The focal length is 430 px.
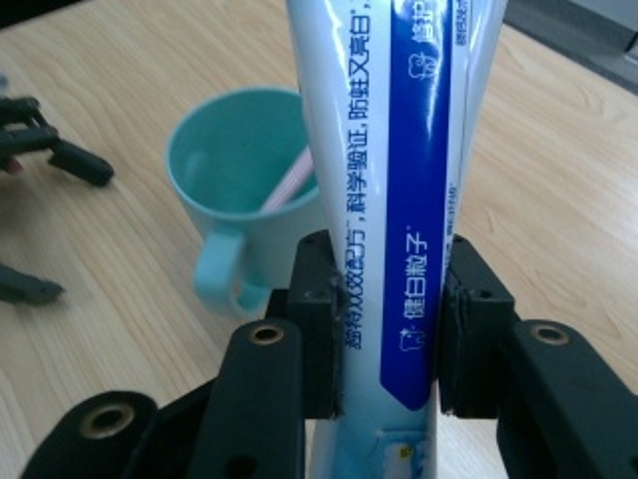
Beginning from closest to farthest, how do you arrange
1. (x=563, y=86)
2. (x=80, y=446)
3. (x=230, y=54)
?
1. (x=80, y=446)
2. (x=563, y=86)
3. (x=230, y=54)

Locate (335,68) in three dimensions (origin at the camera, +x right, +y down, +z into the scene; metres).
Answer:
(0.003, -0.028, 0.072)

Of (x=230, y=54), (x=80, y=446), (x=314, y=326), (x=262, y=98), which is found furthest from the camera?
(x=230, y=54)

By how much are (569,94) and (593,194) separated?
0.114 m

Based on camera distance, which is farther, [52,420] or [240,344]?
[52,420]

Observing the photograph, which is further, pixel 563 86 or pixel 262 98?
pixel 563 86

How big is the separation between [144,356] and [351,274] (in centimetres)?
22.1

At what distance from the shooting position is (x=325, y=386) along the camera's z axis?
7.7cm

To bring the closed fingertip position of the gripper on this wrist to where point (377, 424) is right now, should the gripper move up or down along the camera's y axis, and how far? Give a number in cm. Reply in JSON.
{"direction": "down", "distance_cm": 3.0}

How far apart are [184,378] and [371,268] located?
20.9 centimetres

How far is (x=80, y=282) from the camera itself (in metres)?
0.292

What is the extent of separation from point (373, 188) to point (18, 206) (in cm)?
34.2

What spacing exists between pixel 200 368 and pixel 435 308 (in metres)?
0.207

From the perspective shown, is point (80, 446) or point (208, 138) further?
point (208, 138)

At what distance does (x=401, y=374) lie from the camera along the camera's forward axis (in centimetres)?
8.3

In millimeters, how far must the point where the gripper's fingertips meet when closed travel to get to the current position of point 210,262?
100

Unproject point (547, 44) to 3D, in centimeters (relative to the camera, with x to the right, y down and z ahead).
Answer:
(79.8, -67.9, 146.1)

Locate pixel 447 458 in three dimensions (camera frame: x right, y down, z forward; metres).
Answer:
(0.068, 0.115, 0.225)

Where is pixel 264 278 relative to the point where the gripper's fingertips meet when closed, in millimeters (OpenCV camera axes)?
(-45, 15, 133)

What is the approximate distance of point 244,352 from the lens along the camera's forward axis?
66mm

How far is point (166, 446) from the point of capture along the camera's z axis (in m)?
0.061

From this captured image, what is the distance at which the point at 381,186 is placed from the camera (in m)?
0.076

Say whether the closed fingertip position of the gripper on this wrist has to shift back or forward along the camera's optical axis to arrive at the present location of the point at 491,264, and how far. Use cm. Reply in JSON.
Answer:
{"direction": "forward", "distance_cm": 17.4}

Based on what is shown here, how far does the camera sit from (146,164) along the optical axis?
0.346m

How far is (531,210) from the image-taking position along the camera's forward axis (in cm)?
30.8

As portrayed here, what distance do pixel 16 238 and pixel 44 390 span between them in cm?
11.9

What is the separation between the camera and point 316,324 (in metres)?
0.075
